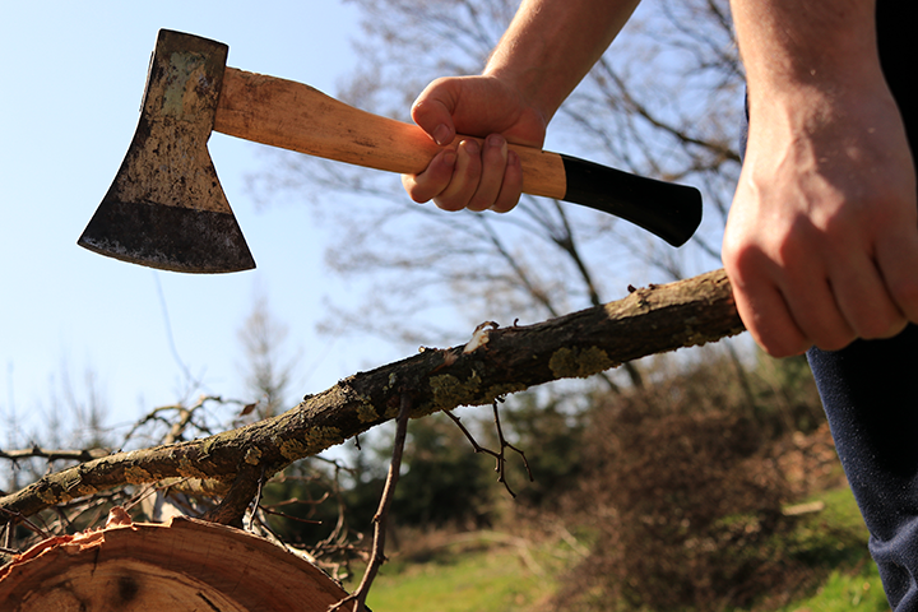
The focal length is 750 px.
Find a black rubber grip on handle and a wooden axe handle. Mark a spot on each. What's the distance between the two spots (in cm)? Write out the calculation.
Black rubber grip on handle: pixel (635, 199), depth ≈ 58.0 cm
Wooden axe handle: pixel (413, 152), depth ≈ 54.3 cm
Gap in the image plane ≈ 17.3 cm
Depth gap = 58.0 − 54.3 = 3.7 cm
Distance = √(gap in the image plane² + depth gap²) = √(17.3² + 3.7²) = 17.7 cm
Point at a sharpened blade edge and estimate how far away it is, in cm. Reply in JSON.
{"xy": [168, 237], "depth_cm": 45.9}
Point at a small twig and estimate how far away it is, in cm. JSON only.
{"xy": [492, 453], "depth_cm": 40.9}
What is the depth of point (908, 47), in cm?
42.2
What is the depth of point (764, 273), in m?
0.299
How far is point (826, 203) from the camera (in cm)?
28.8
